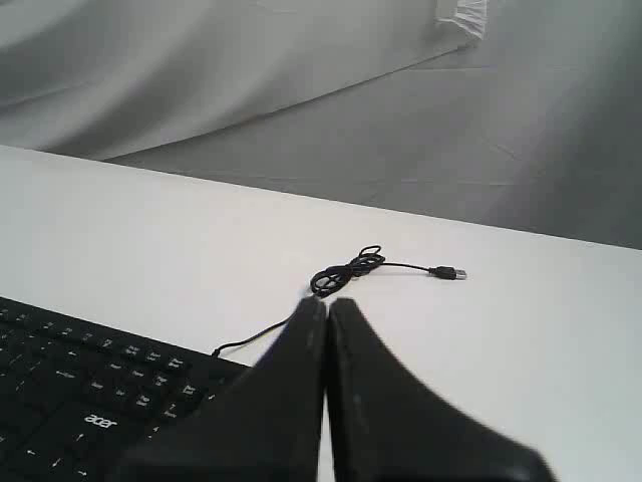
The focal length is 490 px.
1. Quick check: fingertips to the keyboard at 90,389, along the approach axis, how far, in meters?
0.19
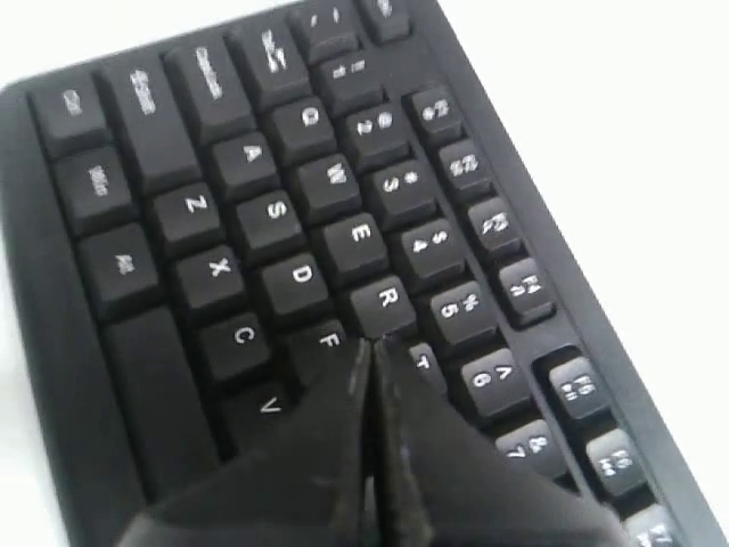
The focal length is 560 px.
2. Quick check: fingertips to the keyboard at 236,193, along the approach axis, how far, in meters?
0.05
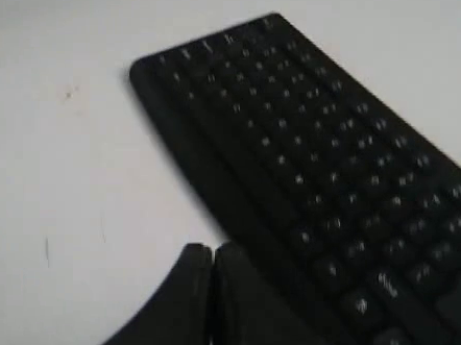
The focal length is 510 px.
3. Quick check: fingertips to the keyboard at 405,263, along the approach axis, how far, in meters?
0.14
